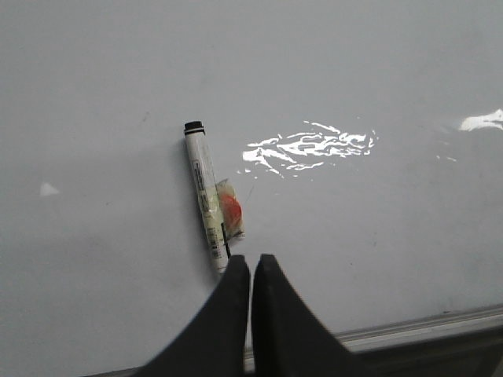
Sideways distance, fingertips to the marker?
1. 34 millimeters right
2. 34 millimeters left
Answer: 2.
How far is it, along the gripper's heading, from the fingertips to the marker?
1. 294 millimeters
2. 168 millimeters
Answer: 2.
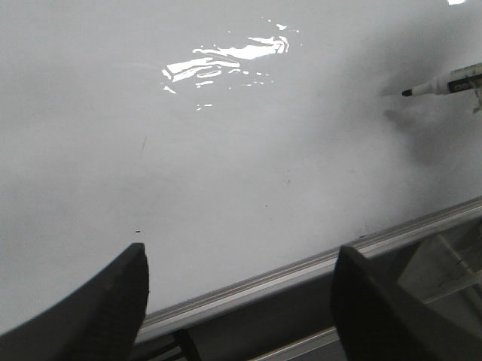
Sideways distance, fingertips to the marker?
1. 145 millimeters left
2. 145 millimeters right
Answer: 2.
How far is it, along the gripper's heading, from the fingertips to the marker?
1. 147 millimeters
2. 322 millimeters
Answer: 1.
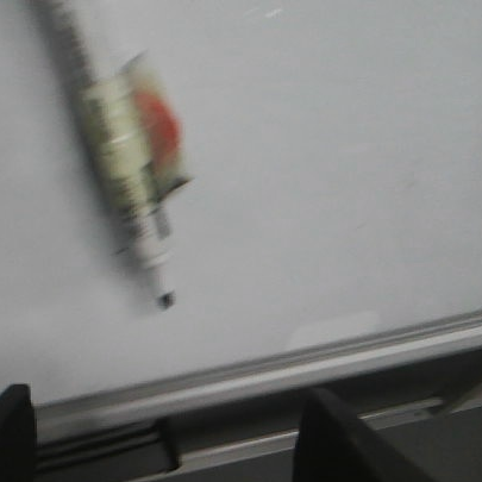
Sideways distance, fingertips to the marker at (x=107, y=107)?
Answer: 16 millimeters left.
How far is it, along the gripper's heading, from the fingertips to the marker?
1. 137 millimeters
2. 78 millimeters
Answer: 2.
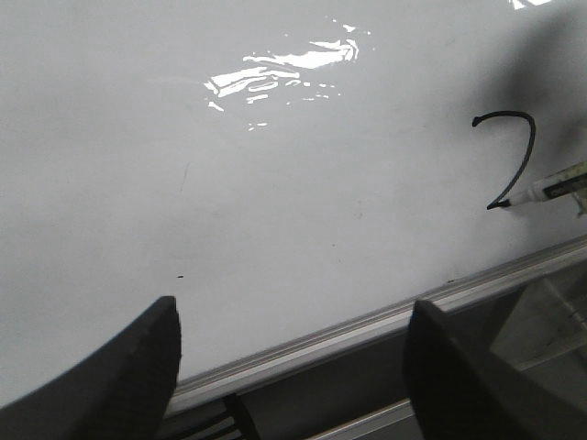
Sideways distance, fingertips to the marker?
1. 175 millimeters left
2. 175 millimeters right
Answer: 2.
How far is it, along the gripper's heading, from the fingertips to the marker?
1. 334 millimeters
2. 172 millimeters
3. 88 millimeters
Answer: 2.
